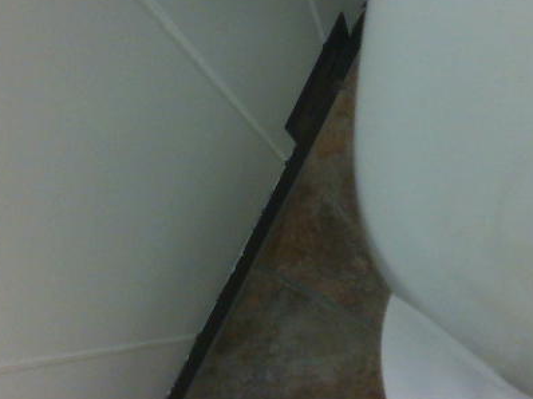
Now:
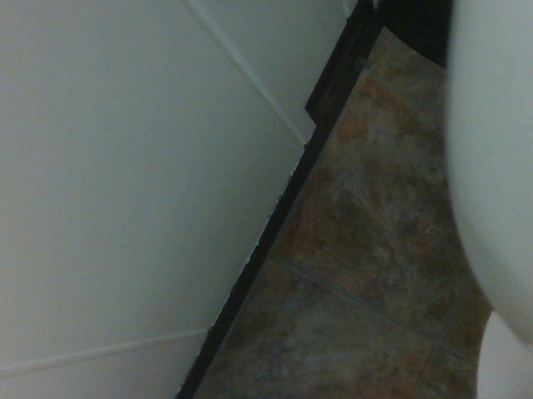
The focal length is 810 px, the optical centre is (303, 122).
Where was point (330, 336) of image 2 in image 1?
[311, 342]
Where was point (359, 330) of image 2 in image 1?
[339, 335]
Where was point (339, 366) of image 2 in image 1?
[320, 370]
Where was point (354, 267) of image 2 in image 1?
[334, 276]
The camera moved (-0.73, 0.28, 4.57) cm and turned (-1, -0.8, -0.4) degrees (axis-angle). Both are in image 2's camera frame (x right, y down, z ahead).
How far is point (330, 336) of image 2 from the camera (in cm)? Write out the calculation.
In image 1: (311, 342)
Lens distortion: small
Without the rotation = (311, 342) rotated by (1, 0.8, 0.4) degrees = (321, 327)
Disparity in x = 321 - 330 = -9 px, too small to triangulate
Estimated depth ≈ 73.8 cm
